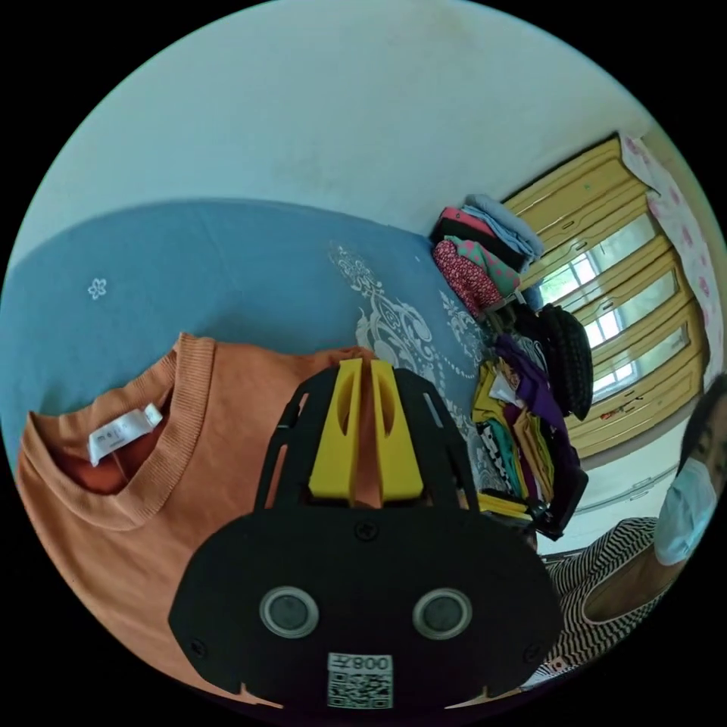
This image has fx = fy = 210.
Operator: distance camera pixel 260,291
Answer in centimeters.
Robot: 23.5
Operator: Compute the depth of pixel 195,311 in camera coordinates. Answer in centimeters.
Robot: 17.2
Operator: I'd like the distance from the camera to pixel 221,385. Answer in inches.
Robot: 6.4
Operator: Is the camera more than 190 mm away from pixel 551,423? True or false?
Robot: True.
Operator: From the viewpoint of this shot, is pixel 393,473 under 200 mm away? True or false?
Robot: True.
